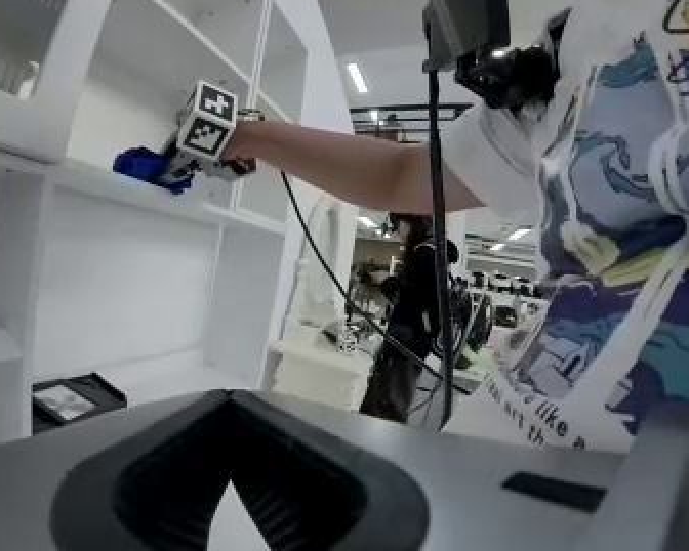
(1) For this image, is the surface at x=218, y=349 less than 75 in away from the camera?
Options: Yes | No
Solution: Yes
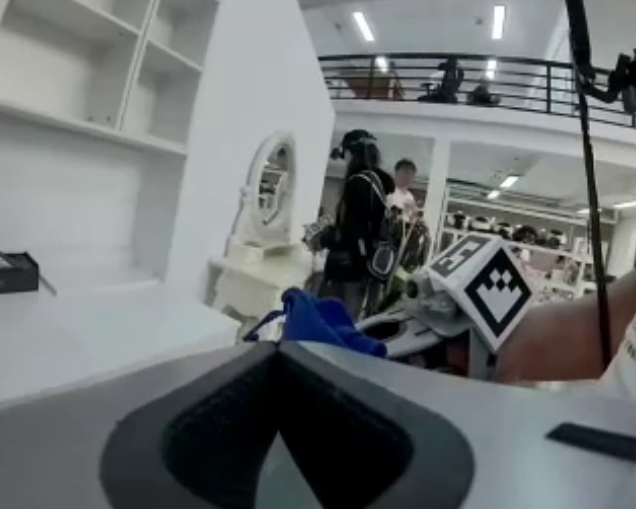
(2) For this image, is the surface at x=260, y=264 less than 45 in away from the camera?
Options: Yes | No
Solution: No
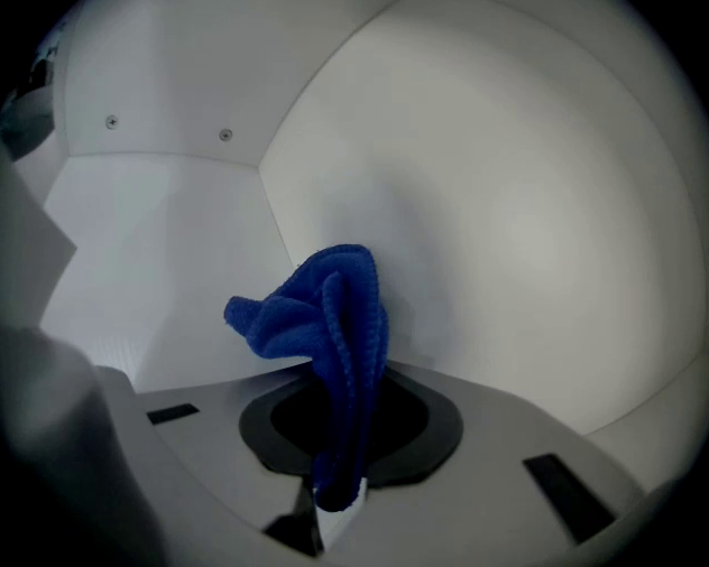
(3) For this image, is the surface at x=429, y=309 less than 1 in away from the camera?
Options: No | Yes
Solution: No
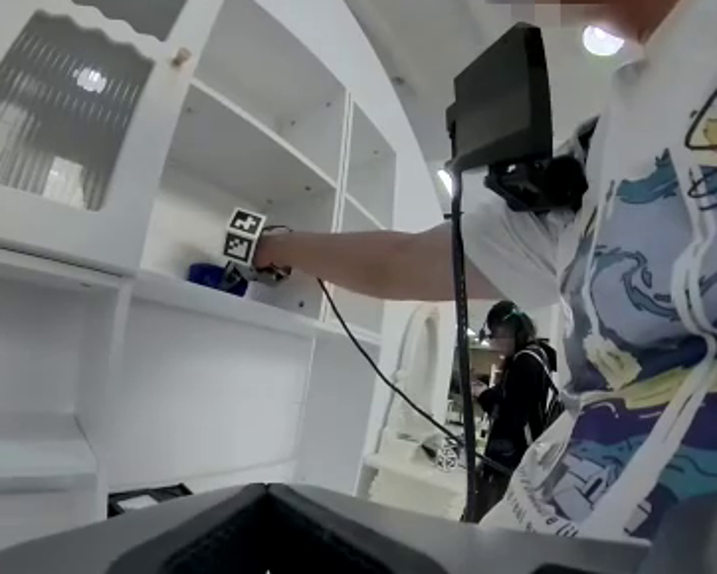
(4) For this image, is the surface at x=440, y=101 less than 400 in away from the camera?
Options: Yes | No
Solution: Yes
